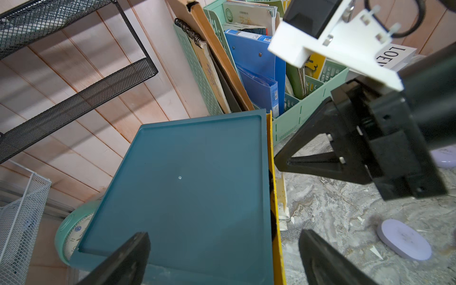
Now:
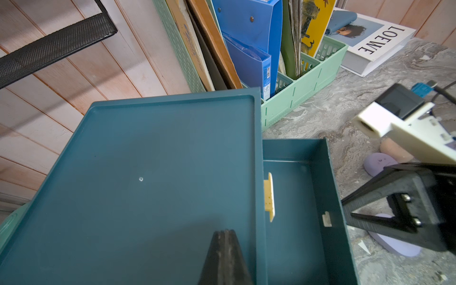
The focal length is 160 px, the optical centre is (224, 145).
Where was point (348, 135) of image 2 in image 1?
hidden
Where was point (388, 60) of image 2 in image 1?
hidden
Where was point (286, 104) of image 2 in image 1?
[294, 121]
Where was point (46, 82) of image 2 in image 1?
[98, 110]
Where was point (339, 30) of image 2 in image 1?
hidden
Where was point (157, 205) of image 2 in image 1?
[193, 196]
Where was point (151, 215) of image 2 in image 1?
[189, 203]
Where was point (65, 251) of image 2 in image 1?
[130, 228]
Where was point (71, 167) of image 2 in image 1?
[128, 171]
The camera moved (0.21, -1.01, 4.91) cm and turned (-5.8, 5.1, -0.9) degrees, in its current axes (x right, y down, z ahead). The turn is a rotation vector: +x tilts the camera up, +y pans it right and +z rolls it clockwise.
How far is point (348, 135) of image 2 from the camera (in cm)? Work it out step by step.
Match in image 1: hidden, so can't triangulate
Depth ≈ 35.2 cm
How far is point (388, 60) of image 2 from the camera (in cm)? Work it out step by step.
Match in image 1: hidden, so can't triangulate
Depth ≈ 43.6 cm
